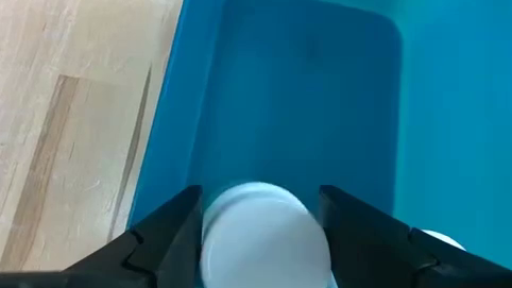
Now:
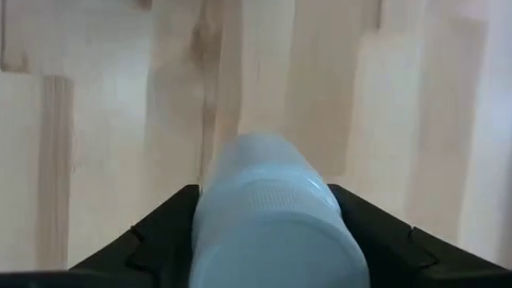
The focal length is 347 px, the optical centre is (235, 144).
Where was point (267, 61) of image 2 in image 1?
out of view
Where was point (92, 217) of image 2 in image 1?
out of view
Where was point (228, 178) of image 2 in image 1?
moved
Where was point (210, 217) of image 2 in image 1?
moved
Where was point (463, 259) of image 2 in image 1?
on the gripper
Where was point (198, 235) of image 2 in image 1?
on the gripper
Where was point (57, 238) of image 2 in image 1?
out of view
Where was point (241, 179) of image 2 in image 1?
moved
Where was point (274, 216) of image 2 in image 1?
moved
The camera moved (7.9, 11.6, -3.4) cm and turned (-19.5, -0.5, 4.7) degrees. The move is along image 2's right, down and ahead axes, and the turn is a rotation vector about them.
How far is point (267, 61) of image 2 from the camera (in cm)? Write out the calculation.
Match in image 1: out of view, so can't triangulate
Depth ≈ 21.8 cm
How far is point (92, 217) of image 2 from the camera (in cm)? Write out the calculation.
Match in image 1: out of view, so can't triangulate
Depth ≈ 21.7 cm
